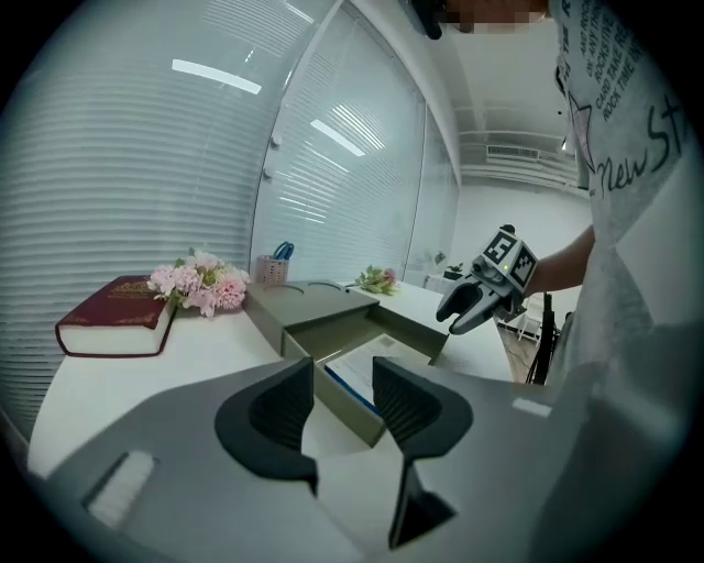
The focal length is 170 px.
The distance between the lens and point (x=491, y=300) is nine inches.
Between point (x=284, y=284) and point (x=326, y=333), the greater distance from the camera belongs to point (x=284, y=284).
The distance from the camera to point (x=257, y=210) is sixteen inches.
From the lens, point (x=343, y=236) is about twenty-eight inches away.
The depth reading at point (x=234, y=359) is seven inches.
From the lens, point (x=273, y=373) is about three inches away.
